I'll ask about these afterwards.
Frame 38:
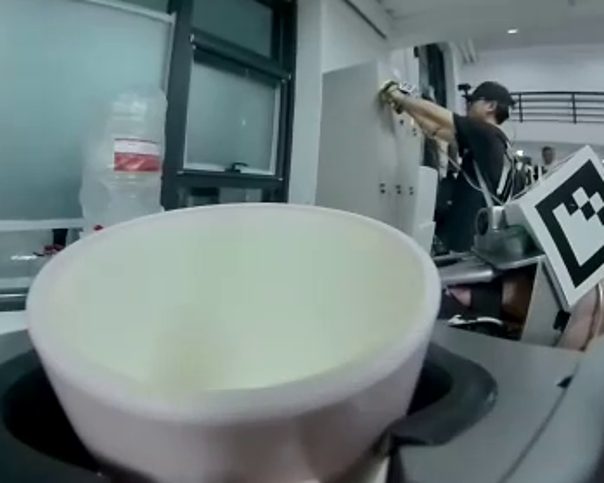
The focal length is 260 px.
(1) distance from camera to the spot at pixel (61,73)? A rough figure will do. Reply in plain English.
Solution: The depth is 0.7 metres.
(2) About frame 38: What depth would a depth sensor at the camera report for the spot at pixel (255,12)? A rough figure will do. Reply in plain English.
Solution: That's 1.5 metres.
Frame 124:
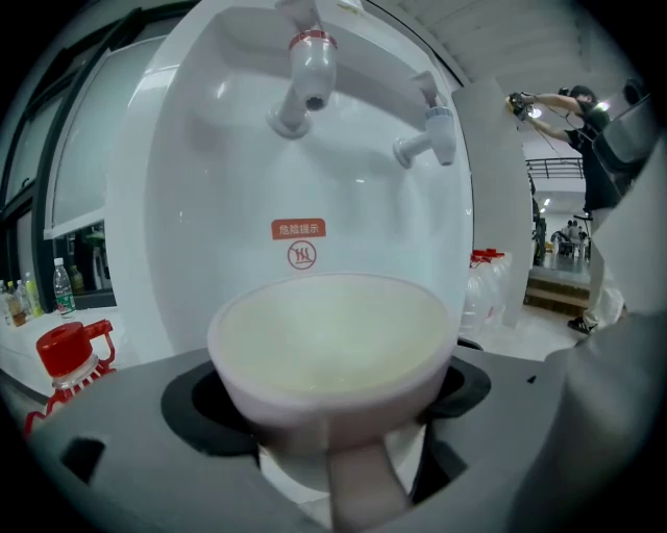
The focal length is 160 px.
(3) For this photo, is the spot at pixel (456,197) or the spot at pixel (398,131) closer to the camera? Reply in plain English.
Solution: That would be the spot at pixel (398,131).
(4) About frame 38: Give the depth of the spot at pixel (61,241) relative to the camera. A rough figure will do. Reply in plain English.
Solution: Roughly 1.0 metres.
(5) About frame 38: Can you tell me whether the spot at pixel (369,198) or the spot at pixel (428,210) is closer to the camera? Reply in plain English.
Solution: The spot at pixel (369,198), I think.
